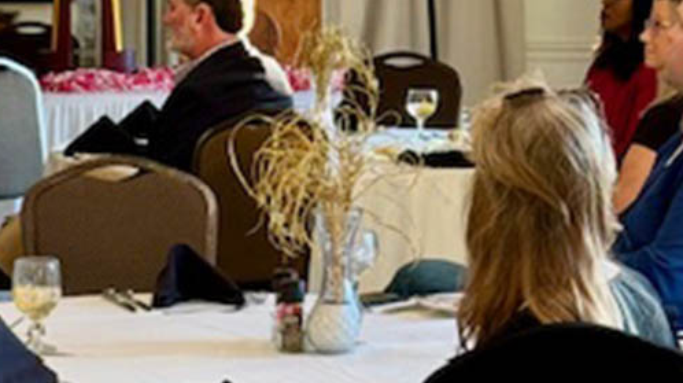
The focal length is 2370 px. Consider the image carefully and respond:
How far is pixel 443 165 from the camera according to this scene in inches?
256

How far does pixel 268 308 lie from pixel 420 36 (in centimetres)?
740

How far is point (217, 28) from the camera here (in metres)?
6.55

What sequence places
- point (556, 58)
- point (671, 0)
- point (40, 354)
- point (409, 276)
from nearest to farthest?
point (40, 354), point (409, 276), point (671, 0), point (556, 58)

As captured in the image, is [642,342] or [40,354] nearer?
[642,342]

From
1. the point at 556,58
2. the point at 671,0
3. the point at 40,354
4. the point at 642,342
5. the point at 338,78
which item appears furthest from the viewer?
the point at 556,58

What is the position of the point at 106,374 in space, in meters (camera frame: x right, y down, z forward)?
(-0.36, 0.28, 3.59)

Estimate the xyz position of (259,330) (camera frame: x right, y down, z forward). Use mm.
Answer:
(-138, 234, 3998)

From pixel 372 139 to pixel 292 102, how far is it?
0.57 meters

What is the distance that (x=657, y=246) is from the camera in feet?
14.2

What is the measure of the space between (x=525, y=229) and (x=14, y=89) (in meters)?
4.84

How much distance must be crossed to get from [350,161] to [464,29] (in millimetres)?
7735

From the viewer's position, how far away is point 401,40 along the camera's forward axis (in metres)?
11.5

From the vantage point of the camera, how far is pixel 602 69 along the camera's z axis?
7.49 meters

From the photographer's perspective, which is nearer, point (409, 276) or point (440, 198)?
point (409, 276)

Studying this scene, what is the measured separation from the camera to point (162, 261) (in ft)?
15.9

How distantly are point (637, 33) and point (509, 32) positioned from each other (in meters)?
3.98

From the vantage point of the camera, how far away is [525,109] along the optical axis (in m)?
2.90

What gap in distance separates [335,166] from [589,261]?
93 centimetres

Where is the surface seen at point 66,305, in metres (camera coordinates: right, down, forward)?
(-0.49, 0.20, 4.24)

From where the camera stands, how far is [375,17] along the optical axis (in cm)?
1152

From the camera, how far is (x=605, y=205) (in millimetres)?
2924

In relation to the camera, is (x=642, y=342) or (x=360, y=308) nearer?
(x=642, y=342)
